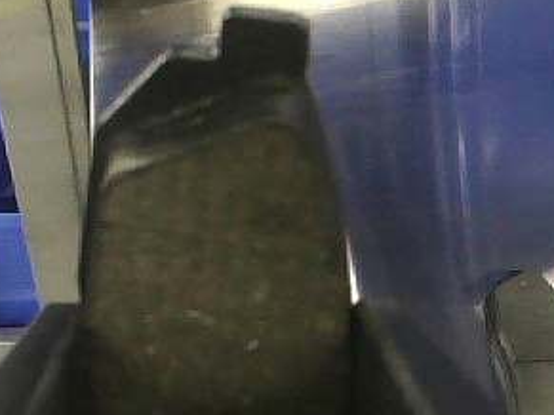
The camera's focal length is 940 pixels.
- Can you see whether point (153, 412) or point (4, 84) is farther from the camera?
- point (4, 84)
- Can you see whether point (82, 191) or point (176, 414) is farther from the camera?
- point (82, 191)
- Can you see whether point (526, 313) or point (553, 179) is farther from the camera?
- point (553, 179)
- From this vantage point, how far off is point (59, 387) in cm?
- 10 cm
